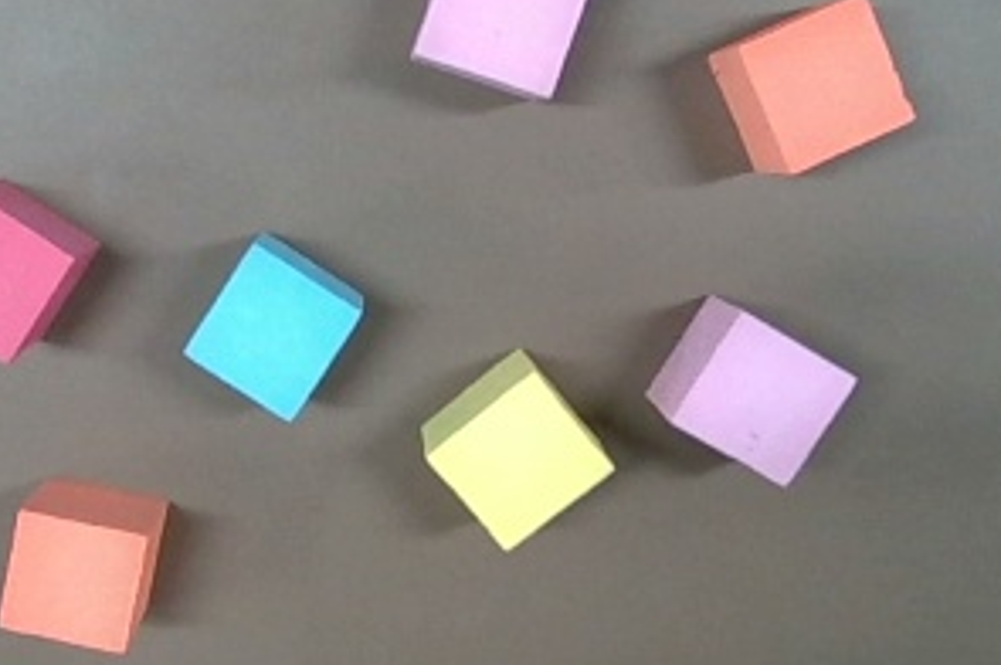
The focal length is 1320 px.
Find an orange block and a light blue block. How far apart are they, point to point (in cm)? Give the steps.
Orange block: pixel (809, 83), depth ≈ 57.6 cm
Light blue block: pixel (273, 330), depth ≈ 59.7 cm
Difference across the image ≈ 26.0 cm
Depth difference = 59.7 − 57.6 = 2.1 cm
Distance = √(difference across the image² + depth difference²) = √(26.0² + 2.1²) = 26.1 cm
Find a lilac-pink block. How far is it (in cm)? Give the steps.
Position in the image: (741, 388)
Opposite edges: (676, 348), (819, 433)
Size in pixels = √((819 − 676)² + (433 − 348)²) = 166 px
True size ≈ 7.5 cm
Distance = focal length × true size ÷ size in pixels = 1320 × 7.5 ÷ 166 = 59.6 cm
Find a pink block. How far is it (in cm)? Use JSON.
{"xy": [1, 262], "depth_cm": 59.3}
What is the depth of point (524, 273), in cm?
65.0
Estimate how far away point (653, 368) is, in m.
0.656
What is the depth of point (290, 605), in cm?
67.7
